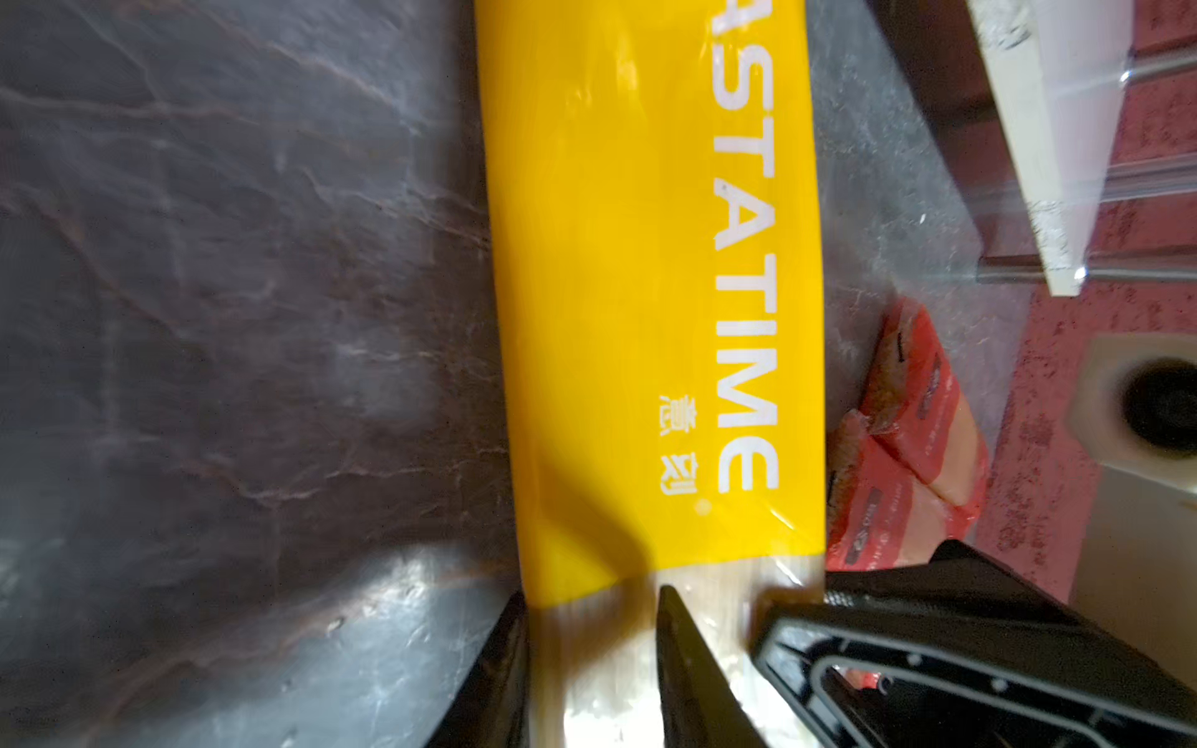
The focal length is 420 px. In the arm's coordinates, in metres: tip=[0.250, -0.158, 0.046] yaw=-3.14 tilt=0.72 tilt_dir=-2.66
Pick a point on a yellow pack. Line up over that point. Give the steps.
Yellow pack: at (646, 105)
Spot straight below the gripper: (590, 614)
Error right in the image ~ 0.020 m
Error up in the image ~ 0.106 m
Image right, in the arm's axes = (cos(yaw), sin(yaw)) = (cos(-3.14), sin(-3.14)) = (-1.000, -0.002)
Image up, in the arm's axes = (-sin(yaw), cos(yaw)) = (0.002, -1.000)
Move = error right * image right + error up * image up = 0.020 * (-1.000, -0.002) + 0.106 * (0.002, -1.000) = (-0.020, -0.106) m
Goal = tip + move = (0.250, -0.158) + (-0.020, -0.106) = (0.230, -0.264) m
Distance to move = sqrt((-0.020)**2 + (-0.106)**2) = 0.108 m
Already lined up (within 0.02 m)? 0.108 >= 0.02, so no
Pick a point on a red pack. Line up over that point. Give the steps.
Red pack: at (916, 409)
Spot straight below the gripper: (590, 614)
Error right in the image ~ 0.255 m
Error up in the image ~ 0.005 m
Image right, in the arm's axes = (cos(yaw), sin(yaw)) = (cos(-3.14), sin(-3.14)) = (-1.000, -0.002)
Image up, in the arm's axes = (-sin(yaw), cos(yaw)) = (0.002, -1.000)
Move = error right * image right + error up * image up = 0.255 * (-1.000, -0.002) + 0.005 * (0.002, -1.000) = (-0.255, -0.006) m
Goal = tip + move = (0.250, -0.158) + (-0.255, -0.006) = (-0.005, -0.164) m
Distance to move = sqrt((-0.255)**2 + (-0.006)**2) = 0.255 m
Already lined up (within 0.02 m)? 0.255 >= 0.02, so no
